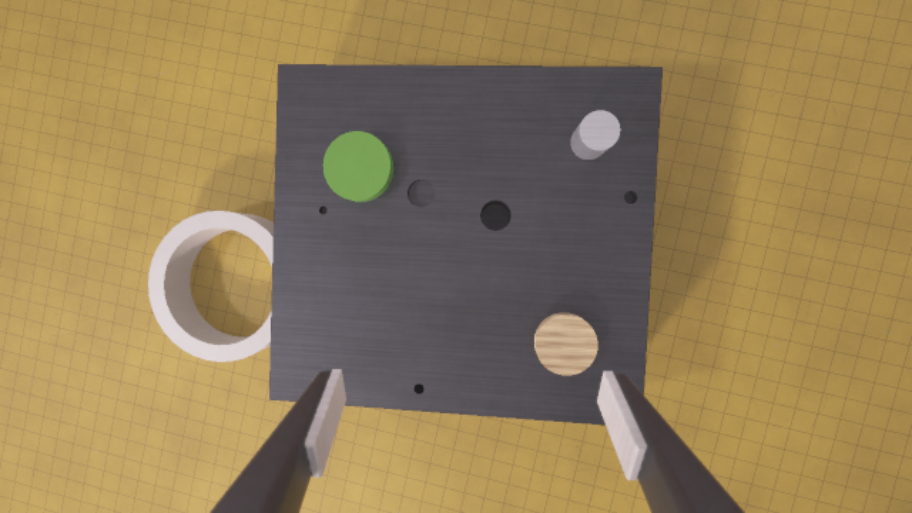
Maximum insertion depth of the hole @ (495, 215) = 2.4 cm
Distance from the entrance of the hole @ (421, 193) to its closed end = 0.4 cm
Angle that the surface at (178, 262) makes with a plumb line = 0 degrees
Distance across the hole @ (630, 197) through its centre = 0.7 cm
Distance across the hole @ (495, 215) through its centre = 1.6 cm
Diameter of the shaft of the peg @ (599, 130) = 1.8 cm
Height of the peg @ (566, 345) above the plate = 0.6 cm
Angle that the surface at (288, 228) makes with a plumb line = 90 degrees
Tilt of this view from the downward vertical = 5 degrees
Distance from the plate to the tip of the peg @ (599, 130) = 2.2 cm
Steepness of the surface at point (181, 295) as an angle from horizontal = 90 degrees
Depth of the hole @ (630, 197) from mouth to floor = 0.6 cm
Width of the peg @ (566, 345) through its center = 3.1 cm
